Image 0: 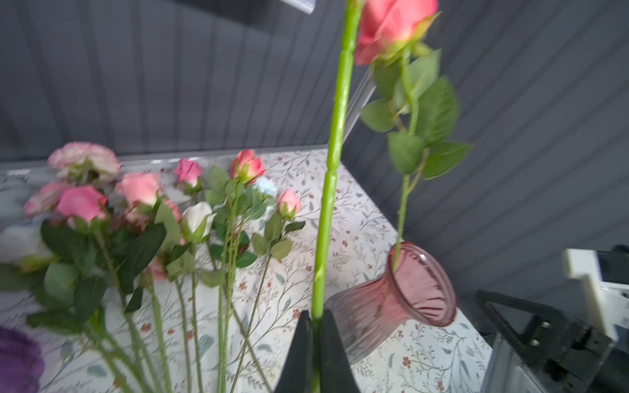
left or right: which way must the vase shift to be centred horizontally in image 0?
left

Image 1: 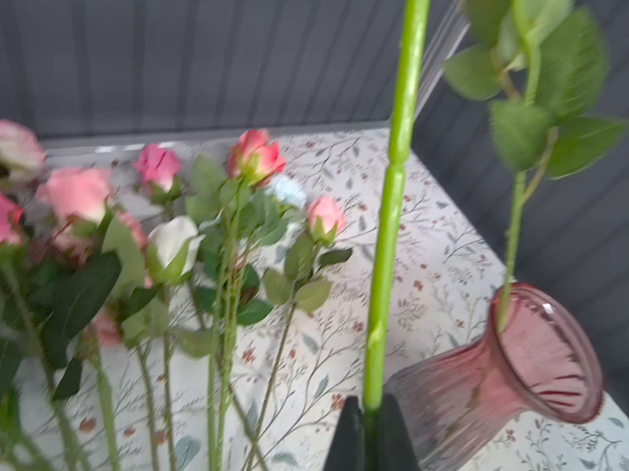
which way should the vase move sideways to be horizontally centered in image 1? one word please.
left

